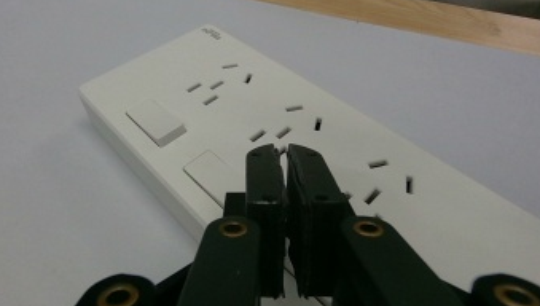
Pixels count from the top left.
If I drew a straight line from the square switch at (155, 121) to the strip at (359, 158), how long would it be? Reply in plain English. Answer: About 8.6 cm apart.
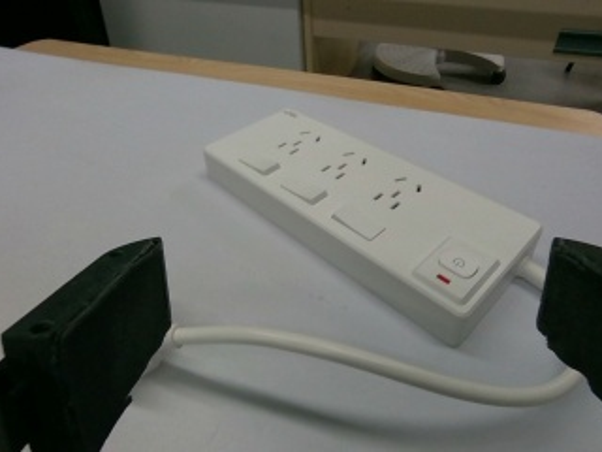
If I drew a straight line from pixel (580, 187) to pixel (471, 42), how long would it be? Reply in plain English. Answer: About 120.4 cm apart.
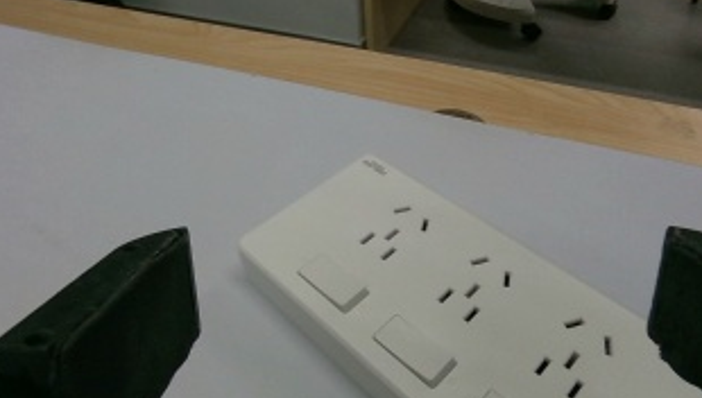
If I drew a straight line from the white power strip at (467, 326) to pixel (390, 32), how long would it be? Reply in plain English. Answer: About 156.5 cm apart.
